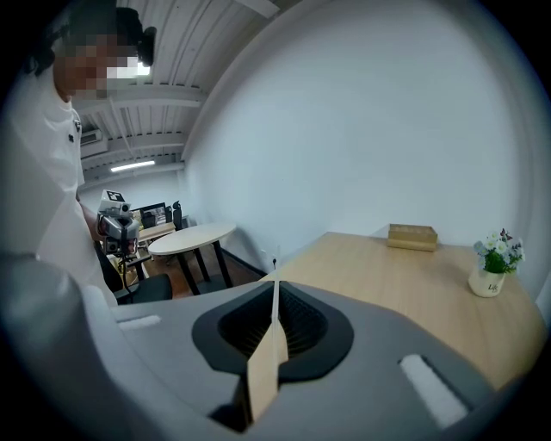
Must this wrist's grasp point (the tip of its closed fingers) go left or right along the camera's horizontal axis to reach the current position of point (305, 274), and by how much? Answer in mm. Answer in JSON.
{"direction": "right", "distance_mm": 114}

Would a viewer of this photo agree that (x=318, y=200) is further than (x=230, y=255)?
No

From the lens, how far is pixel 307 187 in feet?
2.747

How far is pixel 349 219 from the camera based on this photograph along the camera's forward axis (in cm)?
69.8

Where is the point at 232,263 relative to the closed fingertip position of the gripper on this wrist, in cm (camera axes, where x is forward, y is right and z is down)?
(199.6, -74.9, 68.5)

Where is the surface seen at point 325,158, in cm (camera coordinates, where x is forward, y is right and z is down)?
(69.3, 29.1, -36.4)

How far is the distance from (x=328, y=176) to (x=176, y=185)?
5.658 m

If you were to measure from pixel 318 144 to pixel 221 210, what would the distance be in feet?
5.672

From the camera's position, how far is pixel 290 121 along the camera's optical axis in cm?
76.6

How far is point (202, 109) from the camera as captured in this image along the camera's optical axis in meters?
1.569

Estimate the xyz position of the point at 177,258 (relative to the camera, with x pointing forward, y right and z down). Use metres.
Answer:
(1.100, -0.992, 0.391)

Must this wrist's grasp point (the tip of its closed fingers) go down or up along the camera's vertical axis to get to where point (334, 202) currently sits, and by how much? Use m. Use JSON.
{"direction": "up", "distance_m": 0.156}

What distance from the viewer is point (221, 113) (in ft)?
4.309

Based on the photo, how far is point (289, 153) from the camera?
0.855m

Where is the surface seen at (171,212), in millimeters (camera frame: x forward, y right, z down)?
(3178, -3030, -227)

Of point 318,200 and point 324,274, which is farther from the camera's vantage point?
point 318,200

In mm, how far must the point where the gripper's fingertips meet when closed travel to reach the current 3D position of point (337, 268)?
437

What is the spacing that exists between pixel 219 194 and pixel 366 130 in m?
1.930

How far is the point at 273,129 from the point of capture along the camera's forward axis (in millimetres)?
884

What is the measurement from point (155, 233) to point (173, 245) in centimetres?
152.7

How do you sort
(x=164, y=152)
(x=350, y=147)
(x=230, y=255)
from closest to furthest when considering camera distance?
(x=350, y=147), (x=230, y=255), (x=164, y=152)

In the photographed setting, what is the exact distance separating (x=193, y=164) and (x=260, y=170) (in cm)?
255.7

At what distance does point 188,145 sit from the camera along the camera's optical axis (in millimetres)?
2623

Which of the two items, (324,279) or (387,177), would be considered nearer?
(324,279)

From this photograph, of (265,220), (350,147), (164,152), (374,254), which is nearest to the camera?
(374,254)

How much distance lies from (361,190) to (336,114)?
0.448 m

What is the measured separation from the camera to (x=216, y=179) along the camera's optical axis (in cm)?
183.4
